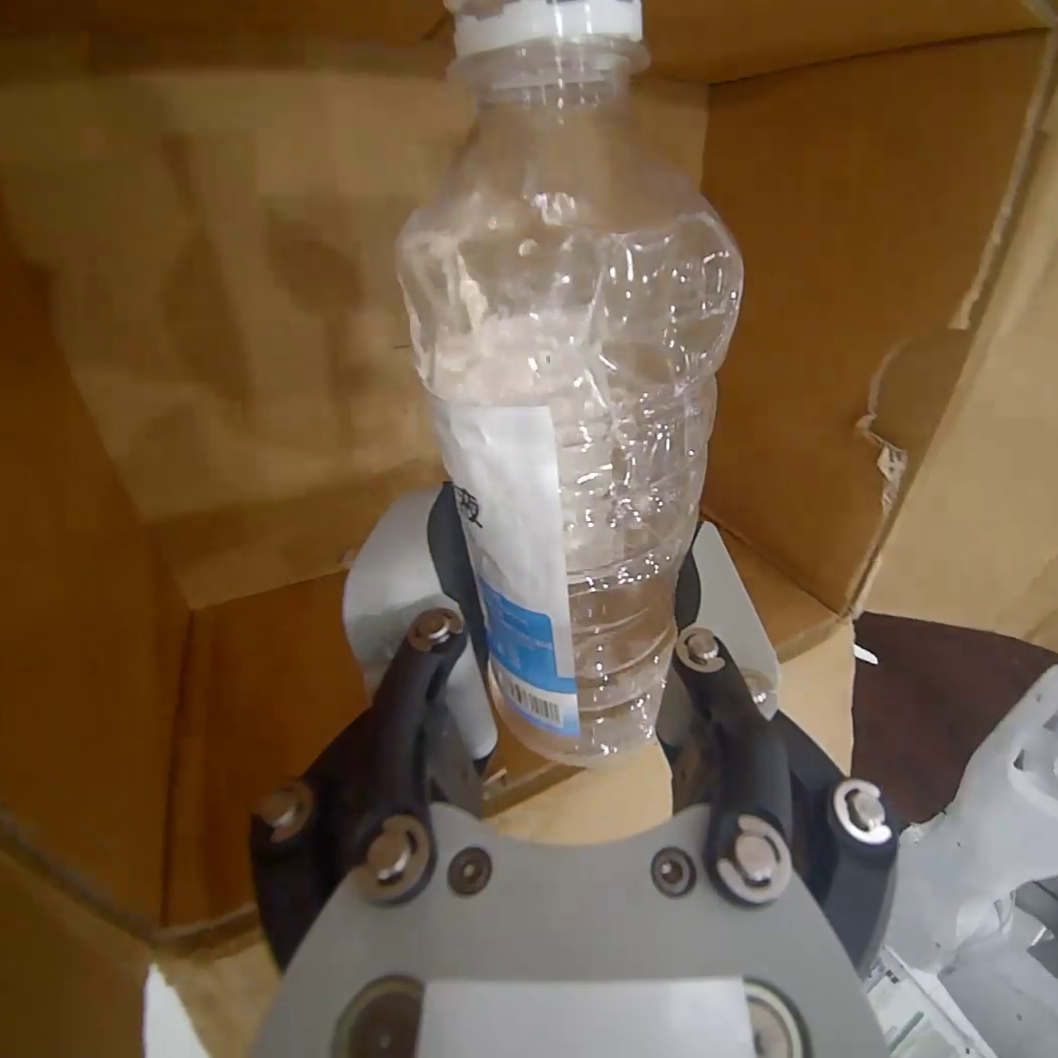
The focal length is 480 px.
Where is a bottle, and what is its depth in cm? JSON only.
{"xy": [574, 401], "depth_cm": 7.8}
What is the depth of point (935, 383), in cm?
17.8
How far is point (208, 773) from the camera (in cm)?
16.5
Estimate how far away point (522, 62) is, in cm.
6.8
